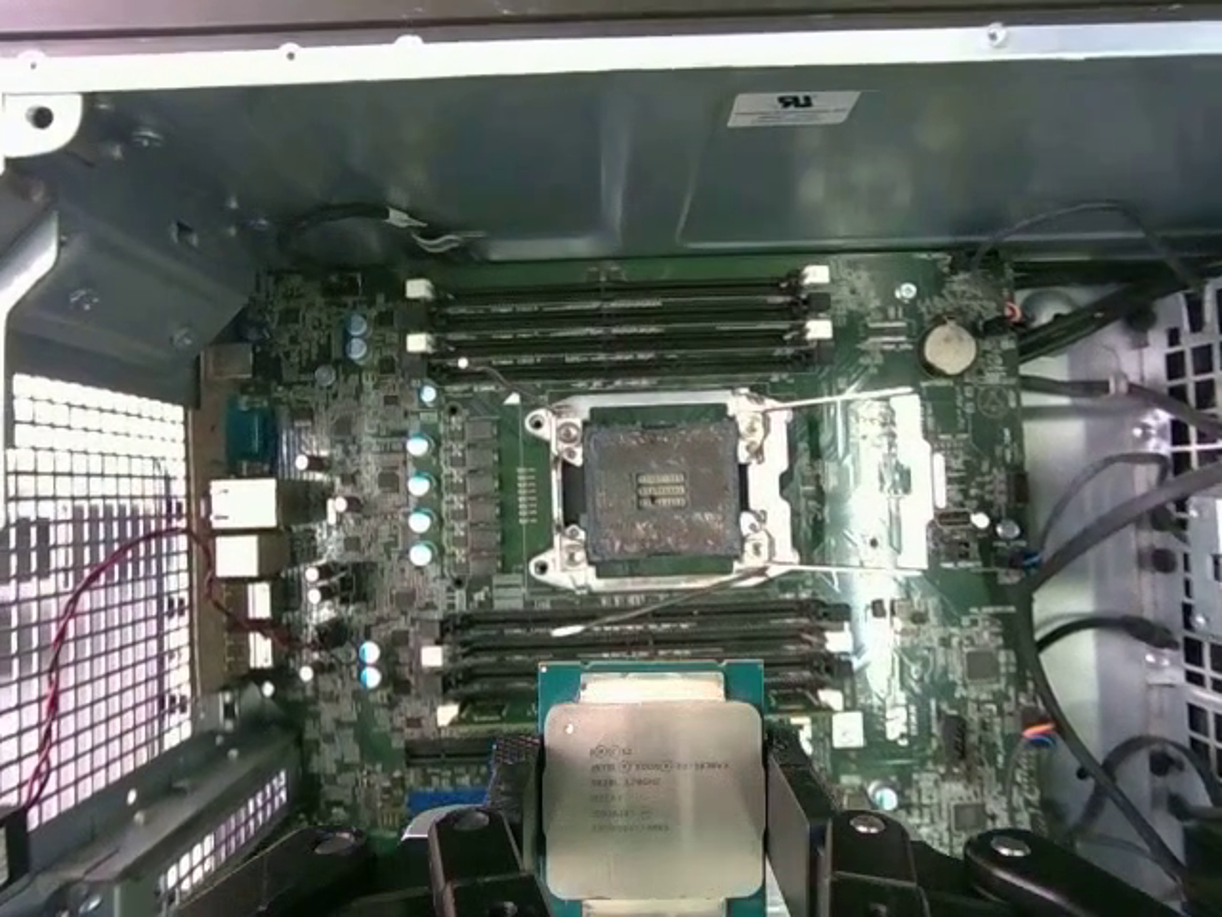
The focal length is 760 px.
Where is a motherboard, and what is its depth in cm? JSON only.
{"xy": [707, 457], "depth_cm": 29.1}
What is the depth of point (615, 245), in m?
0.28
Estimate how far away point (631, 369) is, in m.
0.29
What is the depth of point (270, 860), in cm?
9.9
